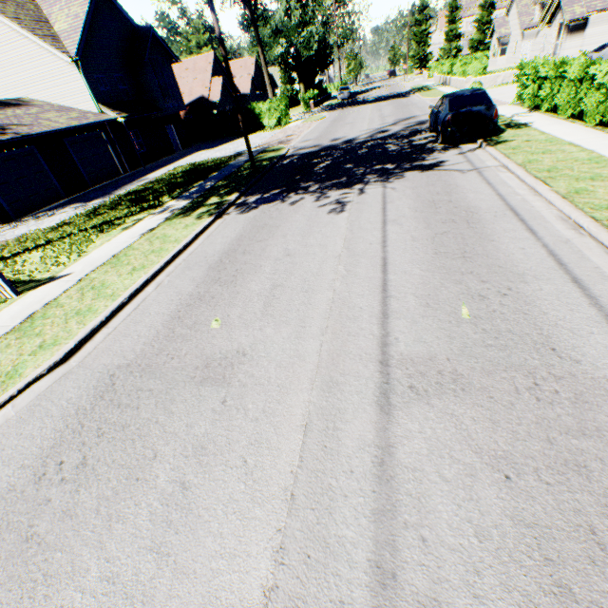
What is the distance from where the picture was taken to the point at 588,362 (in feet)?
11.0

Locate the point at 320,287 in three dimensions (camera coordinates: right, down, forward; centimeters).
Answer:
(30, -30, 554)

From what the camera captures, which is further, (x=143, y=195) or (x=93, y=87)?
(x=93, y=87)

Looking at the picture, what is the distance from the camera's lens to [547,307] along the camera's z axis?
13.6 ft

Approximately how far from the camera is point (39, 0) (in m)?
22.0

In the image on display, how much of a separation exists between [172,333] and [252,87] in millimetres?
49676

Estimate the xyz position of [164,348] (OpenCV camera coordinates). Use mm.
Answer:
(-2266, 719, 4949)

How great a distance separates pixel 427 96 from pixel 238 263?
29947 mm

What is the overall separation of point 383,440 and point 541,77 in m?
18.2

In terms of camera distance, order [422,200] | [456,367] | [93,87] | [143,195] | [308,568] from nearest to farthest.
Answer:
[308,568]
[456,367]
[422,200]
[143,195]
[93,87]

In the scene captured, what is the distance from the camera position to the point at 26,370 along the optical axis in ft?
16.3

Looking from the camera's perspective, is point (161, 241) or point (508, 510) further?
point (161, 241)

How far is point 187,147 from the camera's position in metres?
30.5

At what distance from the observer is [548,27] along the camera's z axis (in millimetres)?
29422

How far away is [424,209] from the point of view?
7512mm

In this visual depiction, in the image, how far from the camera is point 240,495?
2883 millimetres

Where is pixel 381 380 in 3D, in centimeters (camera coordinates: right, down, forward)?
(93, 92, 365)

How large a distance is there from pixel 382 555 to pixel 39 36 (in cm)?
2990

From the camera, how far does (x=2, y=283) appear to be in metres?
7.34

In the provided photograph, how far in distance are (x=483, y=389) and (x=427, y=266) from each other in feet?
8.77

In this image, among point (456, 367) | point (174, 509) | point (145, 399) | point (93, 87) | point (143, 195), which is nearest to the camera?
point (174, 509)

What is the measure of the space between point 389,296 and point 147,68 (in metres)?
29.9

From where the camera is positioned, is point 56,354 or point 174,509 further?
point 56,354
